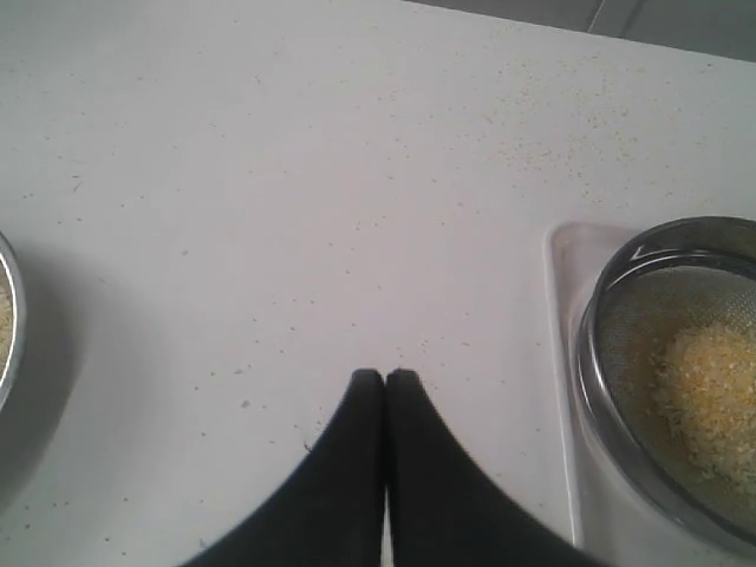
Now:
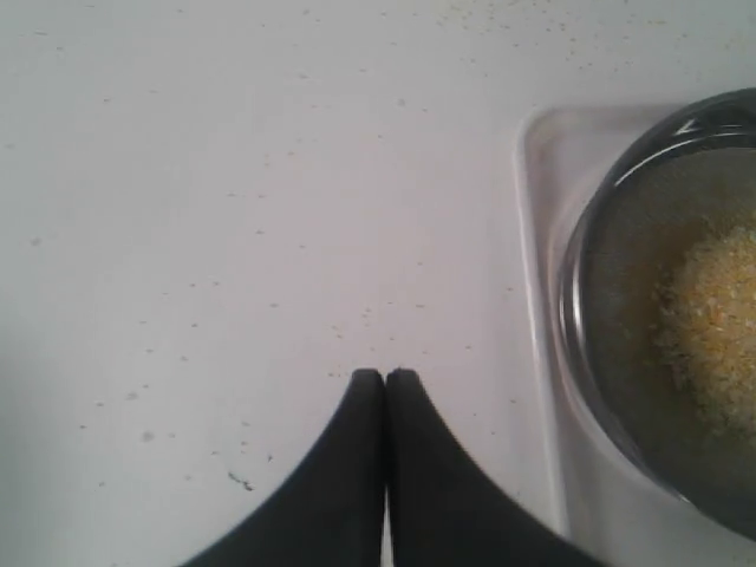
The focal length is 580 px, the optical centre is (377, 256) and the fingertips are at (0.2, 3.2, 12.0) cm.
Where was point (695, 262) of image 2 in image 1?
[683, 341]
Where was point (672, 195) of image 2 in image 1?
[662, 293]
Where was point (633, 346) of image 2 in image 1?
[636, 399]
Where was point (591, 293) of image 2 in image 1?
[602, 356]
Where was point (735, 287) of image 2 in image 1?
[714, 359]
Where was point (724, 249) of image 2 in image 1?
[705, 335]
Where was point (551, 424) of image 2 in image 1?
[569, 449]
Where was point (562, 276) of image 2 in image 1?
[579, 340]
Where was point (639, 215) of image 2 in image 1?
[638, 303]
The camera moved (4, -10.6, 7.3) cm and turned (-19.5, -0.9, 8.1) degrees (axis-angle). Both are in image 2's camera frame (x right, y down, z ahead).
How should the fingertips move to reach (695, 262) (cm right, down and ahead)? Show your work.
Match in image 1: (683, 341)
Lens distortion: small
Without the rotation = (683, 341) rotated by (19.5, 0.9, -8.1) degrees = (696, 96)
Disparity in y = 96 - 262 = -166 px
Pixels from centre = 96 - 256 = -160 px
Depth = (focal length × move down - pixels from centre × move ahead) / disparity = (580 × (-10.6) - (-160) × 7.3) / (-166) = (-6148 - (-1168)) / (-166) = -4980 / (-166) = 30.0 cm
Right of the camera = (x - centre x) × depth / focal length = (695 - 377) × 30.0 / 580 = 16.4 cm
Down from the camera = (y - centre y) × depth / focal length = (262 - 256) × 30.0 / 580 = 0.3 cm
From the fingertips = (right, down, depth) - fingertips = (16.4, 0.3, 30.0) - (0.2, 3.2, 12.0) = (16.2, -2.9, 18.0) cm
Would closing now pinch that exact spot? no
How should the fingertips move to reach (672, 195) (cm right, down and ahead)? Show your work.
Match in image 1: (662, 293)
Lens distortion: small
Without the rotation = (662, 293) rotated by (19.5, 0.9, -8.1) degrees = (676, 47)
Disparity in y = 47 - 195 = -148 px
Pixels from centre = 47 - 256 = -209 px
Depth = (focal length × move down - pixels from centre × move ahead) / disparity = (580 × (-10.6) - (-209) × 7.3) / (-148) = (-6148 - (-1525.7)) / (-148) = -4622.3 / (-148) = 31.2 cm
Right of the camera ≈ 15.7 cm
Down from the camera ≈ -3.3 cm
From the fingertips = (right, down, depth) - fingertips = (15.7, -3.3, 31.2) - (0.2, 3.2, 12.0) = (15.5, -6.5, 19.2) cm
Would closing now pinch that exact spot? no
